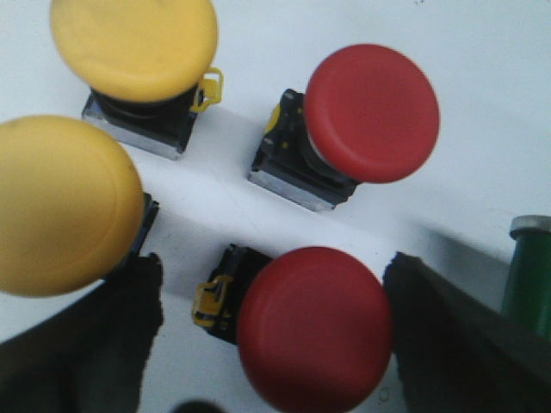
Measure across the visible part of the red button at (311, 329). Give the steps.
True size ≈ 3.7 cm
Endpoints: (238, 329), (391, 329)
Size in pixels = 391 − 238 = 153 px
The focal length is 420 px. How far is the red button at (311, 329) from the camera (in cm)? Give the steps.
Depth = focal length × true size ÷ size in pixels = 420 × 3.7 ÷ 153 = 10.2 cm
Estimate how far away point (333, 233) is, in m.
0.183
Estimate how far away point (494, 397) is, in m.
0.071
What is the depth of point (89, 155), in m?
0.090
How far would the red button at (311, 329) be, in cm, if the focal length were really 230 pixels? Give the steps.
Depth = focal length × true size ÷ size in pixels = 230 × 3.7 ÷ 153 = 5.6 cm
